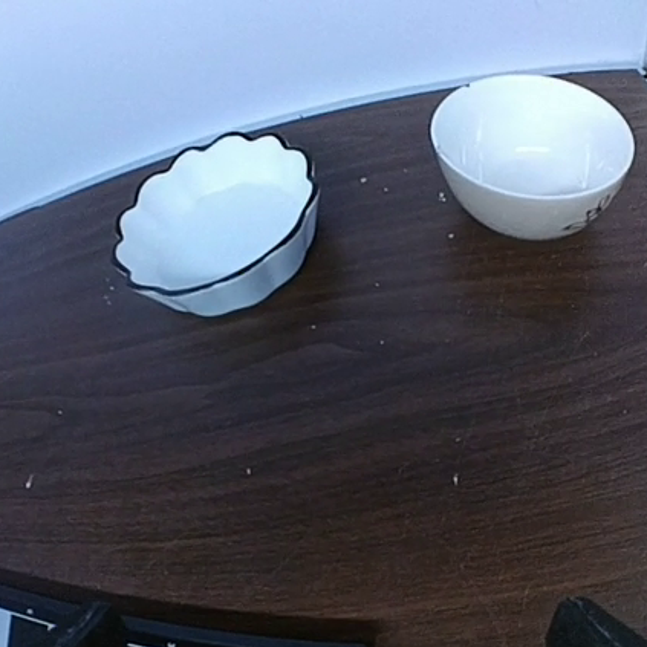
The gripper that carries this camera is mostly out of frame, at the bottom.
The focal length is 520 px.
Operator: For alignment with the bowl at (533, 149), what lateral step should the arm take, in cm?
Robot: right 12.9 centimeters
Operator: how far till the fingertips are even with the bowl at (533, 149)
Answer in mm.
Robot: about 266 millimeters
